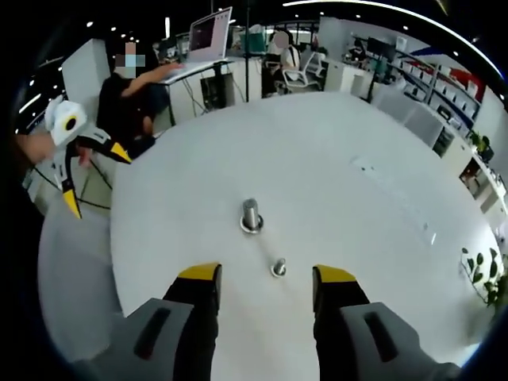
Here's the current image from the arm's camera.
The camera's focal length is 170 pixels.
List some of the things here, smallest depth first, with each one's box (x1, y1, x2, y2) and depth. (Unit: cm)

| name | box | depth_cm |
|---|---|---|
| silver metal bolt | [271, 258, 287, 278] | 20.5 |
| silver metal bolt | [241, 198, 264, 234] | 23.4 |
| white desk | [111, 92, 497, 381] | 31.2 |
| white desk | [163, 57, 261, 124] | 151.2 |
| white office chair | [283, 51, 319, 92] | 183.3 |
| white desk | [323, 58, 373, 98] | 209.6 |
| white cabinet | [325, 60, 344, 91] | 226.4 |
| white office chair | [307, 52, 324, 78] | 232.7 |

